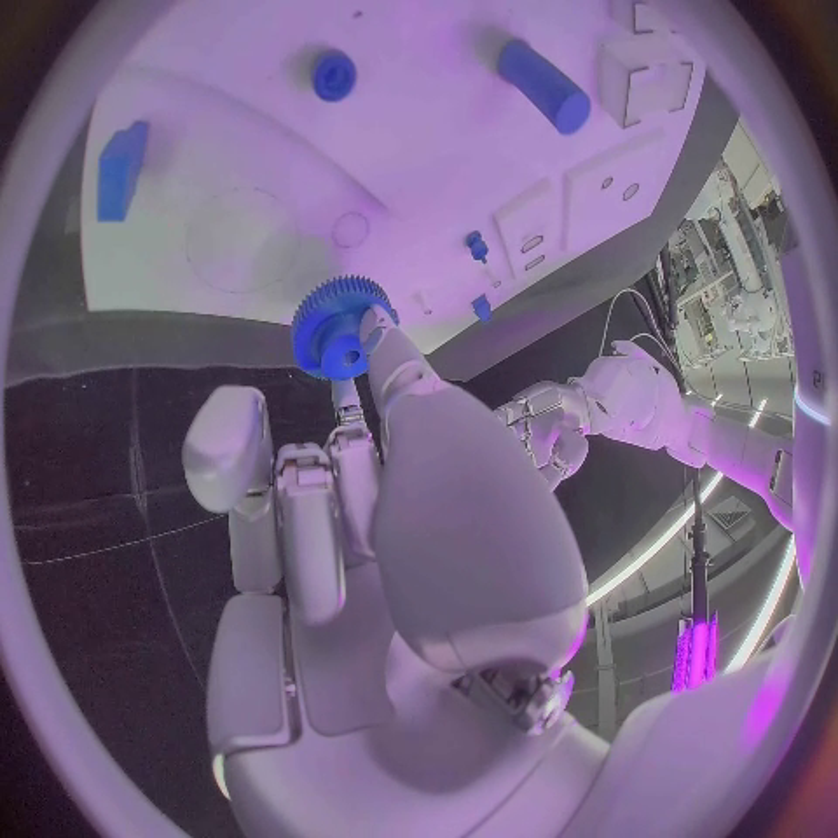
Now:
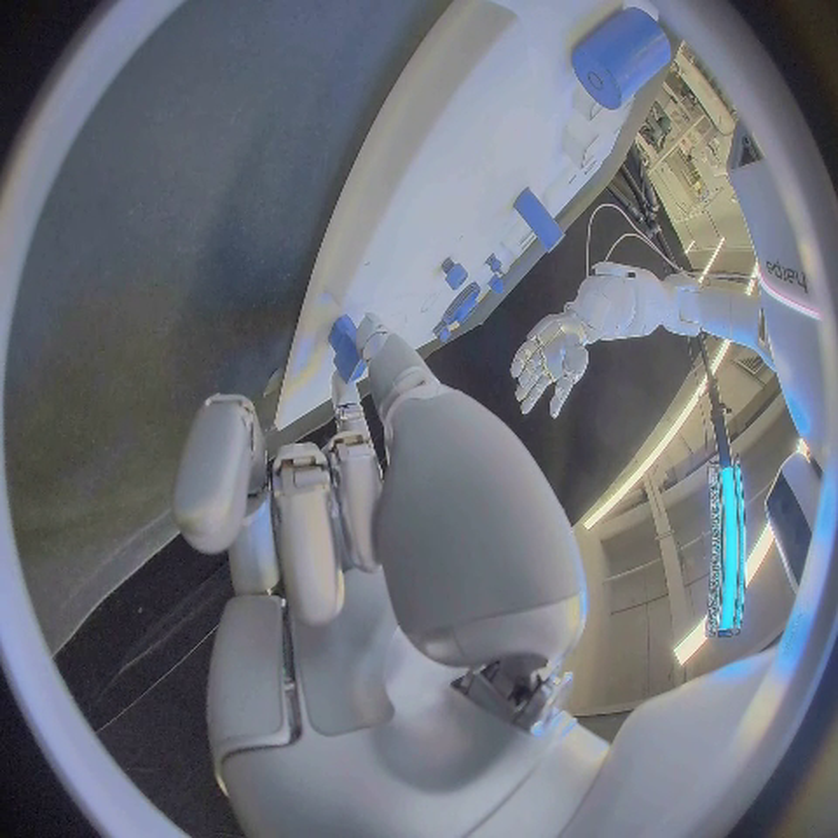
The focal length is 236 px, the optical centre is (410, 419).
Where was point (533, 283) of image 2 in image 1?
[529, 362]
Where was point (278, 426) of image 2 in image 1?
[93, 303]
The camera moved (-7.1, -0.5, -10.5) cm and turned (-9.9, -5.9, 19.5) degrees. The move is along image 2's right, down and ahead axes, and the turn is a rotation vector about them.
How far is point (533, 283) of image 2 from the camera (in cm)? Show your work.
Same point in image 1: (529, 362)
Lens distortion: too large to triangulate
Estimated depth ≈ 70.4 cm
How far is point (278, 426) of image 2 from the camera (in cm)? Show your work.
Same point in image 1: (93, 303)
Lens distortion: too large to triangulate
Estimated depth ≈ 16.5 cm
